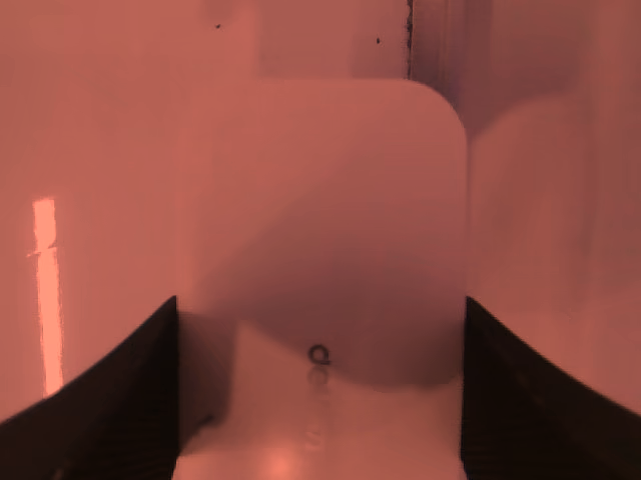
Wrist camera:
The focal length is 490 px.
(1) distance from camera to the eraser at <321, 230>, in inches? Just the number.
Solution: 4.1
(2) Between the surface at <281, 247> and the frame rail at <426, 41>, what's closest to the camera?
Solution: surface at <281, 247>
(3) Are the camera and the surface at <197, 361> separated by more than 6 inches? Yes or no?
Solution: no
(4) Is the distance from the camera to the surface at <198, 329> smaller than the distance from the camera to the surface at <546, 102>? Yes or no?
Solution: yes
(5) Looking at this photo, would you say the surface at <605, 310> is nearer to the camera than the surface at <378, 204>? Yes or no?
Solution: no
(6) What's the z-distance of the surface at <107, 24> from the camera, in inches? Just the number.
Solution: 7.1
